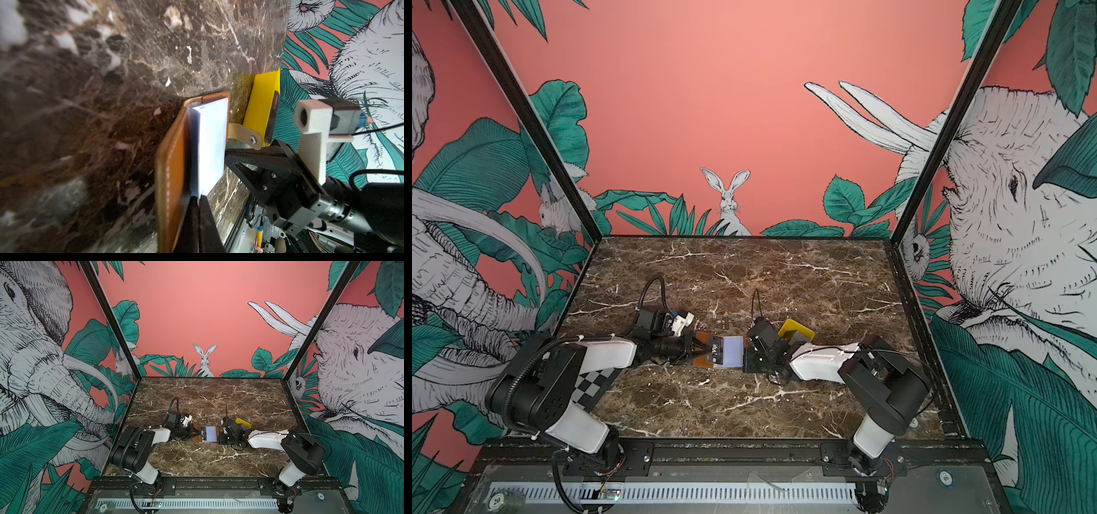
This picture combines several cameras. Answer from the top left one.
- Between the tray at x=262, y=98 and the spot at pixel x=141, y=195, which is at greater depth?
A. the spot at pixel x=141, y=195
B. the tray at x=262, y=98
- B
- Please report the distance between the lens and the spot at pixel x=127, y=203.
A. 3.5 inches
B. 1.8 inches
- A
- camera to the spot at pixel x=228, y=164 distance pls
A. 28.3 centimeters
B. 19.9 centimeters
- B
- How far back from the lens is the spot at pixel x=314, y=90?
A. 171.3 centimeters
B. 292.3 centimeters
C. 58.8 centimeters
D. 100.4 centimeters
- C
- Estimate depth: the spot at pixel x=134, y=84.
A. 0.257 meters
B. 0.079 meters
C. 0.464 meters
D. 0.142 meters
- B
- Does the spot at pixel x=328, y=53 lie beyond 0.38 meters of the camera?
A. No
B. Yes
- B
